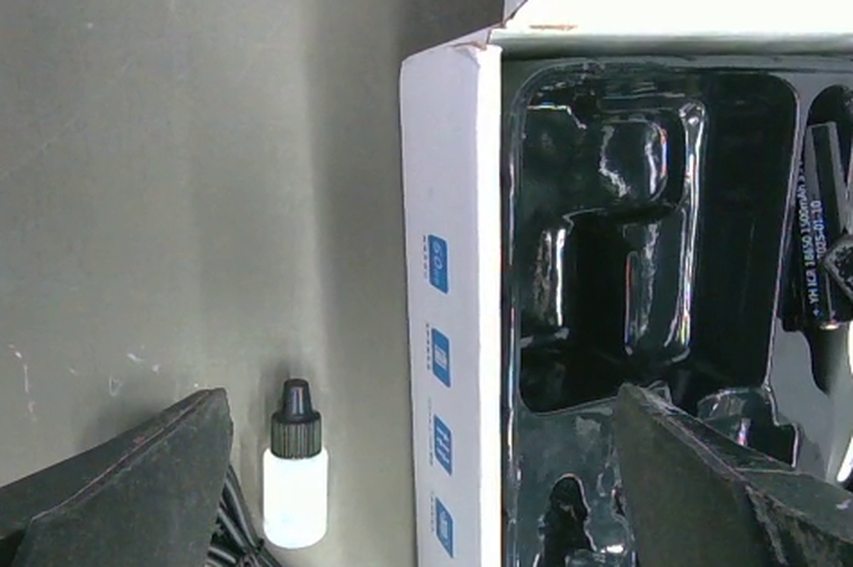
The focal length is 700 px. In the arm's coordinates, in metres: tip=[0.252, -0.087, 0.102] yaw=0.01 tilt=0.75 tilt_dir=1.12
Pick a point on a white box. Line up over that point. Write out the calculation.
White box: pixel (442, 334)
Where the gripper would land: (319, 324)
Offset right in the image: about 0.029 m
Offset up in the image: about 0.001 m
Image right, in the arm's axes = (cos(yaw), sin(yaw)) = (cos(0.01), sin(0.01)) = (1.000, 0.010)
Image up, in the arm's axes = (-sin(yaw), cos(yaw)) = (-0.010, 1.000)
Move = offset right * image right + offset up * image up = 0.029 * (1.000, 0.010) + 0.001 * (-0.010, 1.000) = (0.029, 0.001) m
New position = tip + move = (0.252, -0.087) + (0.029, 0.001) = (0.281, -0.086) m
Length of the move = sqrt(0.029^2 + 0.001^2) = 0.029 m
Lined up before the move (within 0.02 m)? 0.029 >= 0.02, so no
